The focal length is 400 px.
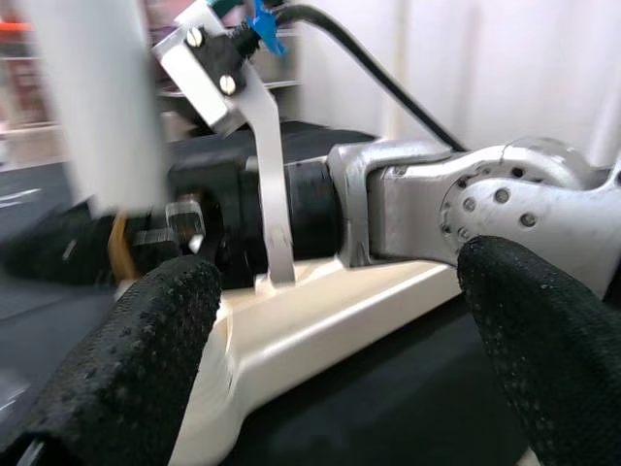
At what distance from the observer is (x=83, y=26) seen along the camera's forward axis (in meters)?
0.15

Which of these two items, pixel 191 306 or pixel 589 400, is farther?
pixel 191 306

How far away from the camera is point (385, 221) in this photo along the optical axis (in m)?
0.17

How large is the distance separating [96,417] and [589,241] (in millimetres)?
146

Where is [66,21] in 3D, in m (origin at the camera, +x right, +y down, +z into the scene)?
(-0.092, -0.078, 0.146)

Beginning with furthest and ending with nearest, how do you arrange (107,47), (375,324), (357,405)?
(375,324), (357,405), (107,47)

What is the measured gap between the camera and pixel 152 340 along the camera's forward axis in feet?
0.22

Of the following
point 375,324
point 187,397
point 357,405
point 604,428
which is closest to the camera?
point 604,428

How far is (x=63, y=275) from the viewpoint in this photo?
152mm

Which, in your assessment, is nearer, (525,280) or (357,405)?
(525,280)

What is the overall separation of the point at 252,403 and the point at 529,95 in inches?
24.86

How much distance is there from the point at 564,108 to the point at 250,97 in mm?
601

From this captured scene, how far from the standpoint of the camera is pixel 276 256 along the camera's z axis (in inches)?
6.42

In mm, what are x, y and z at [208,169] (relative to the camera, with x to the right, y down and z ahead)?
(-41, -24, 156)

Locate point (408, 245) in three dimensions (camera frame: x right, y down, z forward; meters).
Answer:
(0.041, 0.006, 0.168)

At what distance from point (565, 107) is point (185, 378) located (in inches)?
26.58

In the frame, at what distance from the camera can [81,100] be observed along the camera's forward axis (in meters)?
0.15

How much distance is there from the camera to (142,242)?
0.16 metres

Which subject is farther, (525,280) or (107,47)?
(107,47)

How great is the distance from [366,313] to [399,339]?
0.03 meters

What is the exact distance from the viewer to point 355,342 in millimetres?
278

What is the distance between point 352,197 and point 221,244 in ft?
0.19

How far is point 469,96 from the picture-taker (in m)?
0.71
